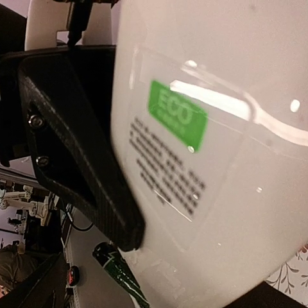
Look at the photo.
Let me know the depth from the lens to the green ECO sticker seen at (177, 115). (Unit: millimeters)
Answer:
Somewhere near 35 millimeters.
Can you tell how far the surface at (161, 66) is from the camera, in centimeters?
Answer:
Its depth is about 4 centimeters.
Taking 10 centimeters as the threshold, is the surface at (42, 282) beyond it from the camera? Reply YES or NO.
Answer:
NO
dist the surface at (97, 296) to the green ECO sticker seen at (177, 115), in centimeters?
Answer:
Somewhere around 62 centimeters.
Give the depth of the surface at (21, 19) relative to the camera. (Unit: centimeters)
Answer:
The depth is 13 centimeters.
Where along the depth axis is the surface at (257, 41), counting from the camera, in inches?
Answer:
It's 1 inch away.
